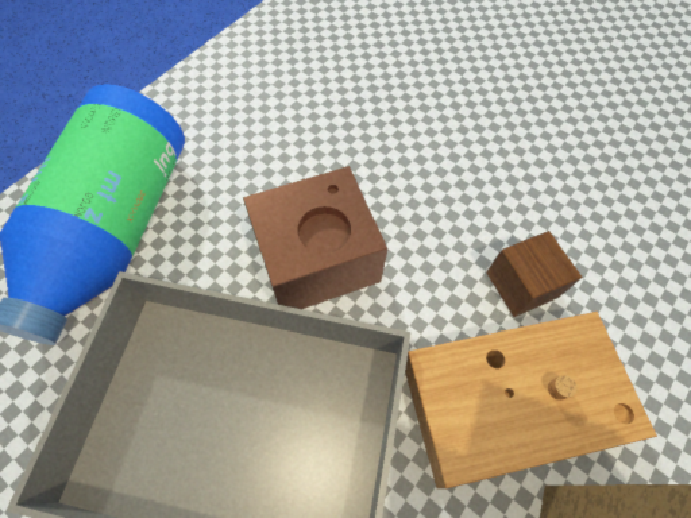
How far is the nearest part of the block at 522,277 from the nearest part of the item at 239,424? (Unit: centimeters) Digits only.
7
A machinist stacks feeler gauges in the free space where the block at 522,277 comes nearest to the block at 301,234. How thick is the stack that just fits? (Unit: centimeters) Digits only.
6
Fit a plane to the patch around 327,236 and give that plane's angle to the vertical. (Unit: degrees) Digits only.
90
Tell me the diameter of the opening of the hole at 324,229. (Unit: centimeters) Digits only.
3
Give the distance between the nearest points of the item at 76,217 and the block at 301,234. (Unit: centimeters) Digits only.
5
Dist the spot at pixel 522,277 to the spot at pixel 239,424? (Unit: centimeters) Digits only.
16
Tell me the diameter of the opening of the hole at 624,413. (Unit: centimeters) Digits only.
1
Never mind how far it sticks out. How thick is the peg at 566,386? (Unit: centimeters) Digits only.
1
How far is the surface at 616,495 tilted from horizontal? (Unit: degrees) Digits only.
90
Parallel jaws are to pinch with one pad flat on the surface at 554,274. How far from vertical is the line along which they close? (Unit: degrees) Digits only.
0
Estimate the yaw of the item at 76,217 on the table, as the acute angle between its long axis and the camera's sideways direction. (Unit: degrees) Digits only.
78
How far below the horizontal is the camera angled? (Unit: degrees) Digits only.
64
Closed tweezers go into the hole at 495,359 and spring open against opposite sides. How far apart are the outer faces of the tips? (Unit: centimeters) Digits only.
1
